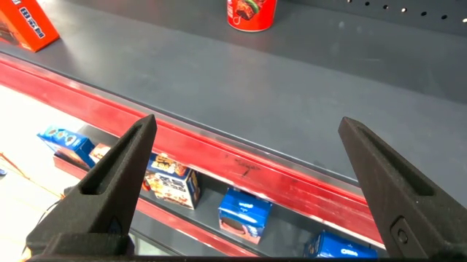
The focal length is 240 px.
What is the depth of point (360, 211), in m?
0.187
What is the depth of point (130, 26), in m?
0.323
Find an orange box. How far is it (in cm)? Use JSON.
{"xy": [28, 31], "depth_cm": 26.6}
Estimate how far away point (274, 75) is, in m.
0.260
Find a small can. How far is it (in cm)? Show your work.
Location: (250, 13)
Edge pixels: (228, 16), (273, 16)
Apparent span = 273 - 228 = 45 px
Real span ≈ 6.0 cm
Distance from the camera = focal length · real span / apparent span = 240 · 6.0 / 45 = 32.0 cm
